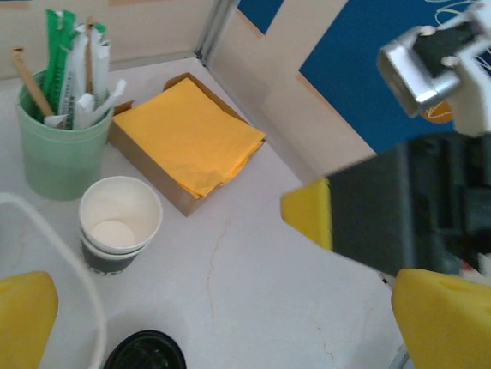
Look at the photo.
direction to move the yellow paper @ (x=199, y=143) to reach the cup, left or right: left
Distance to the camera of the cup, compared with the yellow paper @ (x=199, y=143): closer.
